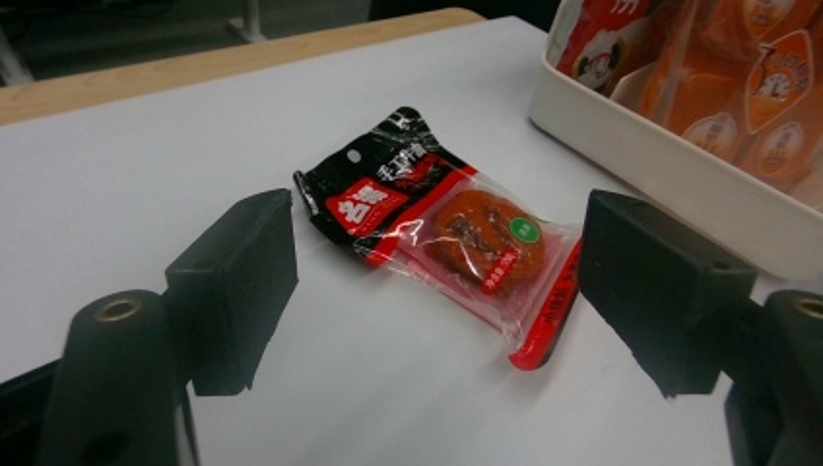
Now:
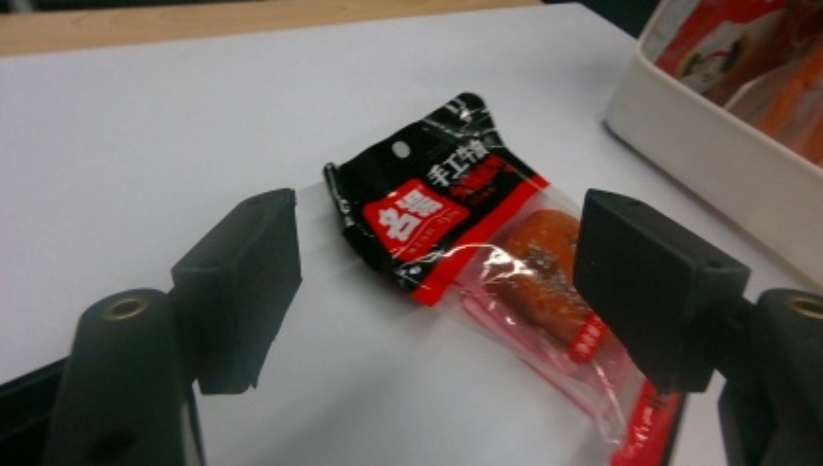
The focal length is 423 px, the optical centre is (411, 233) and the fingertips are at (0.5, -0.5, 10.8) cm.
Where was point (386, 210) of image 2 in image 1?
[344, 202]
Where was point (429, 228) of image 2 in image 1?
[377, 211]
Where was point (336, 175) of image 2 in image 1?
[304, 179]
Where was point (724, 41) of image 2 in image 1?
[605, 45]
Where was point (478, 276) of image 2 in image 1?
[413, 242]
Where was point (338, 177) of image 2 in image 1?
[305, 181]
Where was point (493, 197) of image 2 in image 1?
[428, 185]
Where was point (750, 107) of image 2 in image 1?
[629, 96]
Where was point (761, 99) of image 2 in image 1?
[638, 89]
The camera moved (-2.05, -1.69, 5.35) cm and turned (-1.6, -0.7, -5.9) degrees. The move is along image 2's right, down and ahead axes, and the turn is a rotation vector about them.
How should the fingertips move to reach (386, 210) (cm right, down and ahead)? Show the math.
In image 1: (344, 202)
Lens distortion: small
With the camera's turn undone = (344, 202) rotated by (1.6, 0.7, 5.9) degrees = (353, 184)
Shift in x = 353 - 386 = -33 px
Pixels from centre = 353 - 411 = -58 px
Depth = (focal length * move right - pixels from centre * move ahead) / shift = (423 * (-2.05) - (-58) * 5.35) / (-33) = (-867.15 - (-310.3)) / (-33) = -556.85 / (-33) = 16.9 cm
Right of the camera = (x - centre x) * depth / focal length = (386 - 411) * 16.9 / 423 = -1.0 cm
Down from the camera = (y - centre y) * depth / focal length = (210 - 233) * 16.9 / 423 = -0.9 cm
Offset = (right, down, depth) - fingertips = (-1.0, -0.9, 16.9) - (0.5, -0.5, 10.8) = (-1.5, -0.4, 6.1) cm
Between the fingers? no
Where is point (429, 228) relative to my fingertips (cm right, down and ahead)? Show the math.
In image 1: (377, 211)
Lens distortion: small
With the camera's turn undone = (377, 211) rotated by (1.6, 0.7, 5.9) degrees = (385, 196)
Shift in x = 385 - 429 = -44 px
Pixels from centre = 385 - 411 = -26 px
Depth = (focal length * move right - pixels from centre * move ahead) / shift = (423 * (-2.05) - (-26) * 5.35) / (-44) = (-867.15 - (-139.1)) / (-44) = -728.05 / (-44) = 16.5 cm
Right of the camera = (x - centre x) * depth / focal length = (429 - 411) * 16.5 / 423 = 0.7 cm
Down from the camera = (y - centre y) * depth / focal length = (228 - 233) * 16.5 / 423 = -0.2 cm
Offset = (right, down, depth) - fingertips = (0.7, -0.2, 16.5) - (0.5, -0.5, 10.8) = (0.2, 0.3, 5.7) cm
Between the fingers? no
